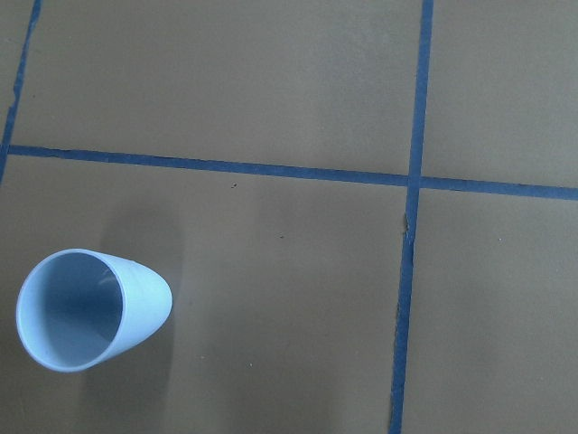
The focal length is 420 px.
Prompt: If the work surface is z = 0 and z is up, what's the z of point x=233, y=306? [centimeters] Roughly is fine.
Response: It's 0 cm up.

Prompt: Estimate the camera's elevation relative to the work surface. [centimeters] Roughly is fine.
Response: The camera is at 36 cm.

